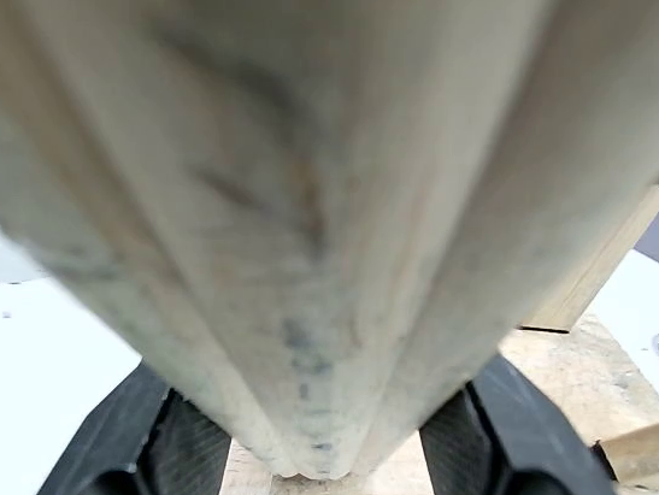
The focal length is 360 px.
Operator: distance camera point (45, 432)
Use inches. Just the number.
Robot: 5.6
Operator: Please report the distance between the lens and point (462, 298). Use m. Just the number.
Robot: 0.050
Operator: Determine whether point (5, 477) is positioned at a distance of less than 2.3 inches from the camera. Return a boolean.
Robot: False
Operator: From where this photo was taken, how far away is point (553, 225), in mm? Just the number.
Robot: 42
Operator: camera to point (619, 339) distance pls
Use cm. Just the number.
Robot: 22.8
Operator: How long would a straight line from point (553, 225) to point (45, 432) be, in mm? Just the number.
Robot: 192
